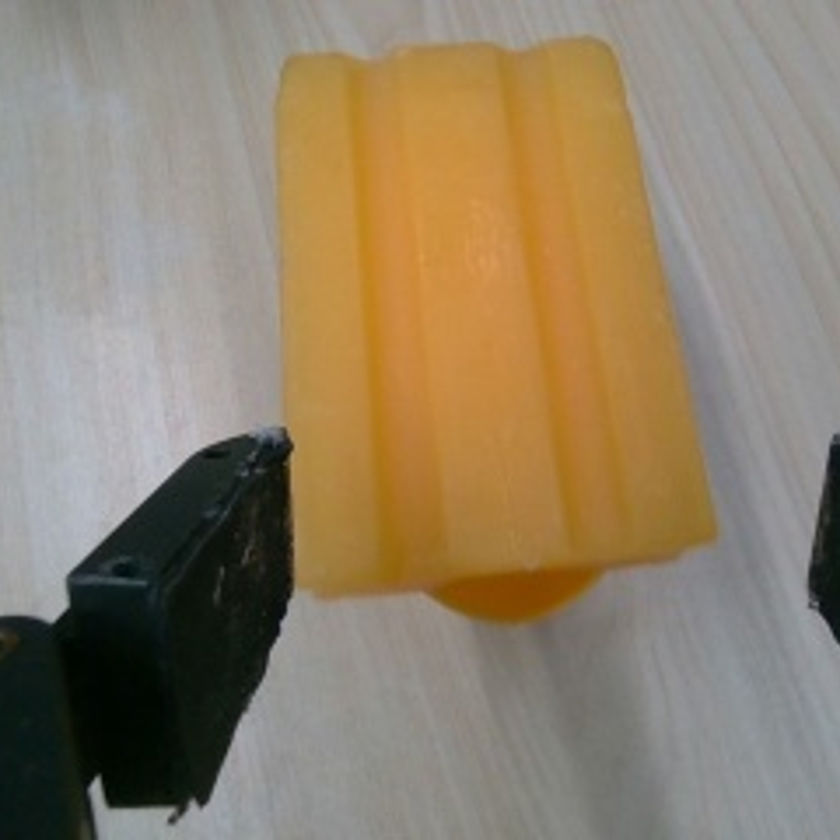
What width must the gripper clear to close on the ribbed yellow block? 2.8 inches.
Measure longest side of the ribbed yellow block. 4.6 inches.
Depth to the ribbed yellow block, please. 5.3 inches.
